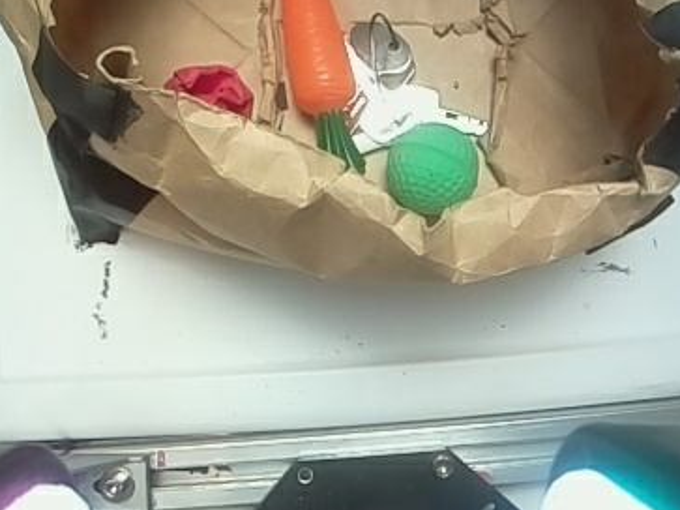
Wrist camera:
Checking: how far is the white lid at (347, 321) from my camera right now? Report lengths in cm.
The depth is 28.1 cm.
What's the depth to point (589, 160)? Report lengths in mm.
293 mm, roughly.
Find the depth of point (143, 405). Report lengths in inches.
It's 10.7 in away.
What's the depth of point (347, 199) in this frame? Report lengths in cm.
Maybe 17.8 cm.
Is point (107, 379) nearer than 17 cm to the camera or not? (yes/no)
No.
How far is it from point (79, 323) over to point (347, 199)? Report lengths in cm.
I'd say 16.3 cm.
